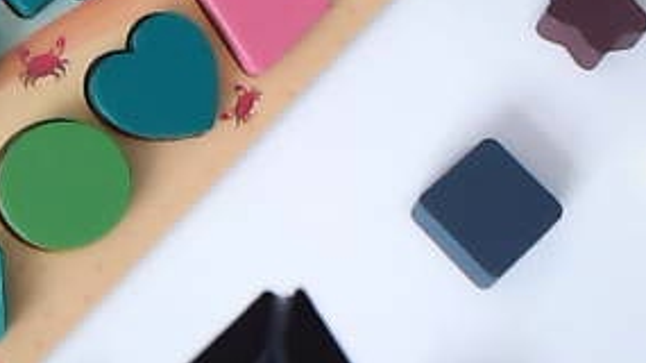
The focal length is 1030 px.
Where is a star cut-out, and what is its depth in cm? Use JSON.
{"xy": [595, 14], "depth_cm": 31.7}
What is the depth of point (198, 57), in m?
0.282
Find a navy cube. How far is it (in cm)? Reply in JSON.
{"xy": [488, 207], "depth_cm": 29.1}
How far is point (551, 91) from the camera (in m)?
0.318
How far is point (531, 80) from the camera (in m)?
0.318
